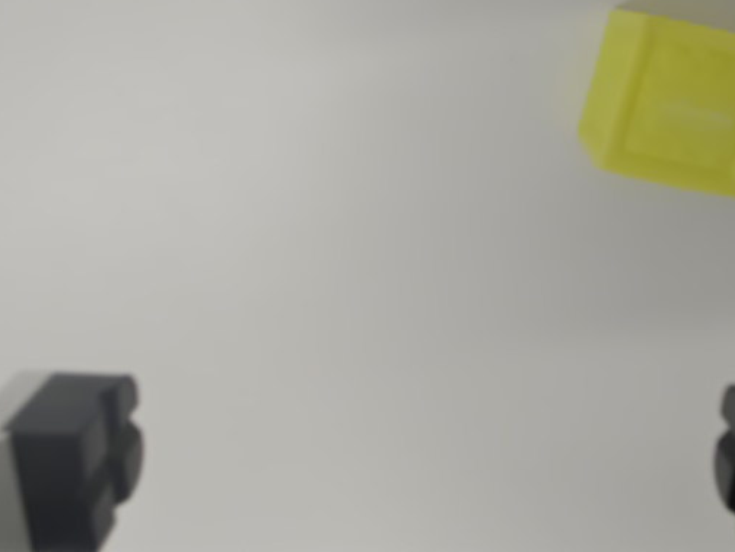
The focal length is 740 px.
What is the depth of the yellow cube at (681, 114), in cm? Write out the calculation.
Actual span ≈ 5.4 cm
Opposite edges: (666, 182), (702, 26)
Span in the image = √((702 - 666)² + (182 - 26)²) = 160 px
Depth = focal length · actual span / span in the image = 740 · 5.4 / 160 = 25.0 cm
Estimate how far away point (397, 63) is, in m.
0.303
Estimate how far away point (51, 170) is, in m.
0.319
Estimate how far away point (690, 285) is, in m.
0.331
